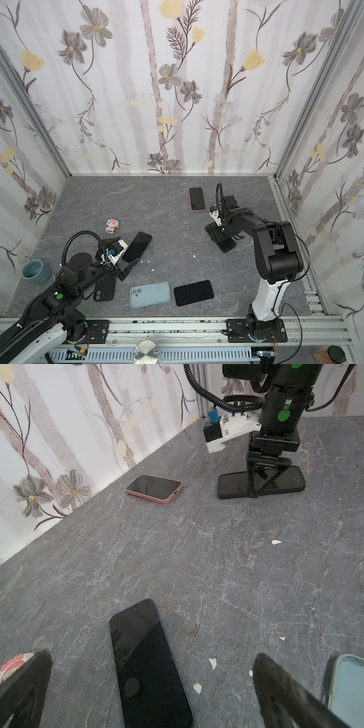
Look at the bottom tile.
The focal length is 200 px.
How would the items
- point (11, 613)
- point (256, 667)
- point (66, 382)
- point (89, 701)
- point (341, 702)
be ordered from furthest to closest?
point (66, 382) → point (11, 613) → point (89, 701) → point (341, 702) → point (256, 667)

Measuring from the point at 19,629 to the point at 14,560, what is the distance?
210mm

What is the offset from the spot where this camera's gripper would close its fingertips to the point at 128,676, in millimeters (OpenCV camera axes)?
(-48, 93, 138)

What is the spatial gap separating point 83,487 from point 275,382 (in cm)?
50.8

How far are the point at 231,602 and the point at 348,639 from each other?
114 millimetres

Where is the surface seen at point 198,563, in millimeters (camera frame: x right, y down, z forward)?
(23, 26, 332)

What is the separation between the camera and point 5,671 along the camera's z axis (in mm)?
227

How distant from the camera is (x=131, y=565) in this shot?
35.4cm

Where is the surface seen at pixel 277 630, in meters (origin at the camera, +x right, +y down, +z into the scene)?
(0.105, 0.088, 0.250)

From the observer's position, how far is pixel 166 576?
1.068 feet

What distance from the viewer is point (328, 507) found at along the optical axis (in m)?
0.357

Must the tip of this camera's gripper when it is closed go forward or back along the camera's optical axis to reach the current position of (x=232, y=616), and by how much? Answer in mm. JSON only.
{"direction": "forward", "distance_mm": 174}

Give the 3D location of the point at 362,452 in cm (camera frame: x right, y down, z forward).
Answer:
(33.0, -16.4, 43.3)

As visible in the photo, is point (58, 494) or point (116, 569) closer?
point (116, 569)

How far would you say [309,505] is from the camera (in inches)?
14.49

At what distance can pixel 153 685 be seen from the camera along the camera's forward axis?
22.3cm

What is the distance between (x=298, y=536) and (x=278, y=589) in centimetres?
9.5

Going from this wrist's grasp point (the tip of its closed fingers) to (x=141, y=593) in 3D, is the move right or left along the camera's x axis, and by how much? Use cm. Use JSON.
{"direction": "left", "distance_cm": 5.0}

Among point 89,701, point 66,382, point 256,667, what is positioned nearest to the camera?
point 256,667

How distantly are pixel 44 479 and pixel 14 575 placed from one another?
249 millimetres

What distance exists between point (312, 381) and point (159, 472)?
361mm

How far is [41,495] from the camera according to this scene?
49.7 cm

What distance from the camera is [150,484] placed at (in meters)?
0.513

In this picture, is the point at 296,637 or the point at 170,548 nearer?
the point at 296,637

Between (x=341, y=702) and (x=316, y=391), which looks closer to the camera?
(x=341, y=702)

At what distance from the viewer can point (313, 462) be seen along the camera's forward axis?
44.4 centimetres

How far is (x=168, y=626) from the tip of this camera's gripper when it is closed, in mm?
187
